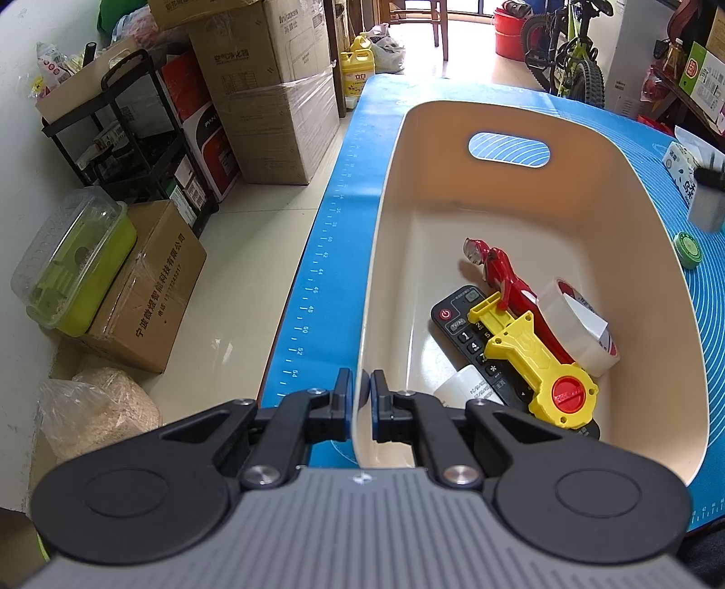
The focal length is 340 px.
Depth check: which is nearer the camera, the spot at column 291, row 75 or the spot at column 459, row 416? Return JSON.
Answer: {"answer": "spot at column 459, row 416"}
Find how much deeper the spot at column 331, row 154 is than the spot at column 569, row 258 in this image. Answer in centimeters. Return JSON.
Answer: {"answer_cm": 82}
How far off is the spot at column 597, row 88 from whoever took this picture? Answer in centimeters. Return JSON.
Answer: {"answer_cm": 49}
Estimate the camera's range to the spot at column 187, row 103. Answer in centimeters. Return JSON.
Answer: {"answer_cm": 73}
